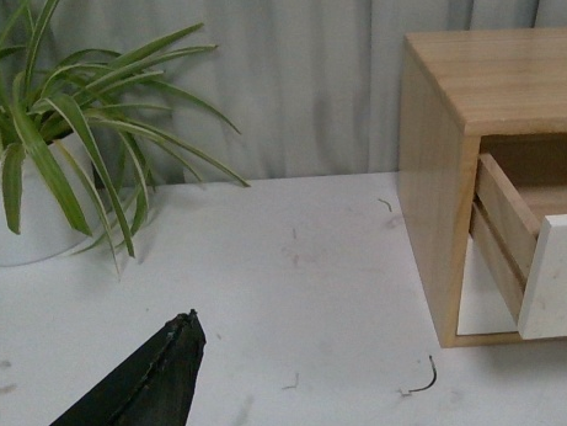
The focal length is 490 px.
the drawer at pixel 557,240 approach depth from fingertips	11.9 centimeters
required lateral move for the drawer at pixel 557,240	right
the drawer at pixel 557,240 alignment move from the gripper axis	9.7 centimeters to the right and 6.6 centimeters down
